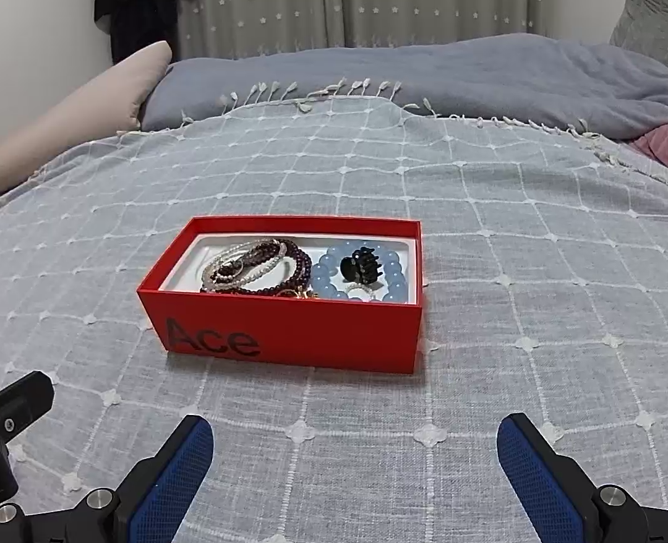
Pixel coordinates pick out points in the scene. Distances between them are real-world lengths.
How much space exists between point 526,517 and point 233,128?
2.415 ft

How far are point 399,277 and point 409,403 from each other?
78 millimetres

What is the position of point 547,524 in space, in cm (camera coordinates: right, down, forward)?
(5.0, 5.8, 6.5)

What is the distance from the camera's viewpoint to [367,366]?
0.230 metres

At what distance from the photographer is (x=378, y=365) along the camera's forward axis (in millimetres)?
227

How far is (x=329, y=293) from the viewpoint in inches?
9.11

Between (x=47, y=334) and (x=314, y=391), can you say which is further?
(x=47, y=334)

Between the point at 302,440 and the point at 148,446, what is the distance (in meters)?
0.098

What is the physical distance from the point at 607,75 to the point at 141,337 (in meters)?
1.192

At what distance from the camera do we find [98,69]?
5.640 ft

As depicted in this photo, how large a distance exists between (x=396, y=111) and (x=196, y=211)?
390 millimetres

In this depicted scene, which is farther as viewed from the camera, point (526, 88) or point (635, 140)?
point (526, 88)

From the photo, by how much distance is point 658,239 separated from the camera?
12.71 inches

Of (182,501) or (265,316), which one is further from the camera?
(265,316)

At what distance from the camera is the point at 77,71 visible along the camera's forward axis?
5.080 feet

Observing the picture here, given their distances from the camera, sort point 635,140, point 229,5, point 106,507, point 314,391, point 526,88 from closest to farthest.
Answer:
point 106,507 → point 314,391 → point 635,140 → point 526,88 → point 229,5

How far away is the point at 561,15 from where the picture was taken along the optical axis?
5.135 feet

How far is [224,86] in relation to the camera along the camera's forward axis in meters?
0.779

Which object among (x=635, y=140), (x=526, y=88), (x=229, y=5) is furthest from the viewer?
(x=229, y=5)

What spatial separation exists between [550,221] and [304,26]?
2.125 metres

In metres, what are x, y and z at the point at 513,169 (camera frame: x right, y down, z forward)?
(0.213, -0.128, 0.414)

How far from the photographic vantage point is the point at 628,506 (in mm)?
53

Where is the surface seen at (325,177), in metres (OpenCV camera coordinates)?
(-0.012, -0.116, 0.462)
